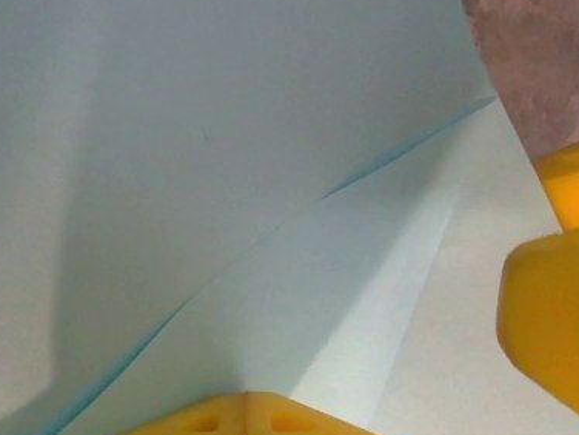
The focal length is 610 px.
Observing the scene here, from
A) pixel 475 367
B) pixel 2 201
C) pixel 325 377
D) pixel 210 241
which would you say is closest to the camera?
pixel 2 201

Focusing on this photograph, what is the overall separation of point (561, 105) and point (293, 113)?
0.082 m

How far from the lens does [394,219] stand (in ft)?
0.355

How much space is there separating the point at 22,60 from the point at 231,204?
0.111 ft

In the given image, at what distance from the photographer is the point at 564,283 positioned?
0.241ft

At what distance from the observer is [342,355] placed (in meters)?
0.107

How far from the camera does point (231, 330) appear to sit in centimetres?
8.9

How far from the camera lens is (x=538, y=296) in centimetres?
7.6

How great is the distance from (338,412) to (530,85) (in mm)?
78

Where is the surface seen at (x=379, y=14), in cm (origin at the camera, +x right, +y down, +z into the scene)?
(1.4, -3.2, 9.5)

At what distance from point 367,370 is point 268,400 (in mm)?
31

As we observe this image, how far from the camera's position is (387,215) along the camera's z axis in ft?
0.350

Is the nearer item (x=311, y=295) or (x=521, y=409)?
(x=311, y=295)

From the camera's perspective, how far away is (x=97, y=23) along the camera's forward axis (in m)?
0.065

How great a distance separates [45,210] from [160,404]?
0.033 m

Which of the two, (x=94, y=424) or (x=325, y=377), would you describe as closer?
(x=94, y=424)

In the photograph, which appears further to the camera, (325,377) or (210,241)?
(325,377)

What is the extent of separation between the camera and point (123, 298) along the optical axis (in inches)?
2.96

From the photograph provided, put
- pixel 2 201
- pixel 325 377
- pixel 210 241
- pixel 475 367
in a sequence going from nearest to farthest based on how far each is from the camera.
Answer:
1. pixel 2 201
2. pixel 210 241
3. pixel 325 377
4. pixel 475 367

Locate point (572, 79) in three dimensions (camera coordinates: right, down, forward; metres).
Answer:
(0.064, -0.031, 0.142)

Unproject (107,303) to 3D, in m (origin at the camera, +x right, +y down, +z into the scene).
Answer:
(-0.023, 0.011, 0.074)

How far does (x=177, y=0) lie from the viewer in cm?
7.1

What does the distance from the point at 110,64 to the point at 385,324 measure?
70mm
